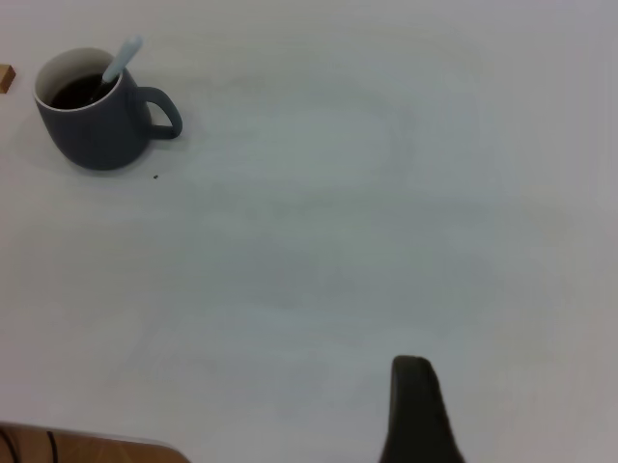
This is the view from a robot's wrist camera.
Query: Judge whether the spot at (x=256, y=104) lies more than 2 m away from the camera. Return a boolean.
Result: False
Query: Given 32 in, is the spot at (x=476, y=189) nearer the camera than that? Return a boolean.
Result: True
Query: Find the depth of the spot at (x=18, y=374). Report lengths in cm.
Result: Approx. 48.9 cm.
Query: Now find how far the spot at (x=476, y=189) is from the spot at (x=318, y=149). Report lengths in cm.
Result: Approx. 16.1 cm.
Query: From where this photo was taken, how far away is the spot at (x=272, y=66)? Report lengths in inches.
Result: Approx. 25.9 in.
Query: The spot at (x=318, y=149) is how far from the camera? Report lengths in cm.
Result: Approx. 59.9 cm.
